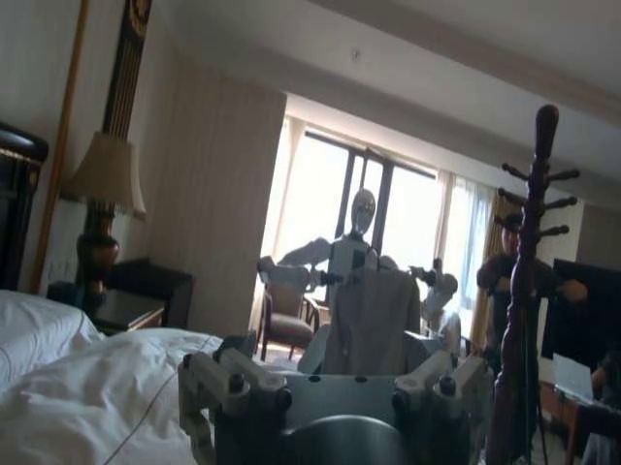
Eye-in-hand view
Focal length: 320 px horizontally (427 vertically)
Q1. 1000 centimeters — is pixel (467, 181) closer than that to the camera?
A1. Yes

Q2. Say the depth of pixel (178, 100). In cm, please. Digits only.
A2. 333.5

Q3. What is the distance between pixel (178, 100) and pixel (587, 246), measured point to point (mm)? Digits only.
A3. 5123

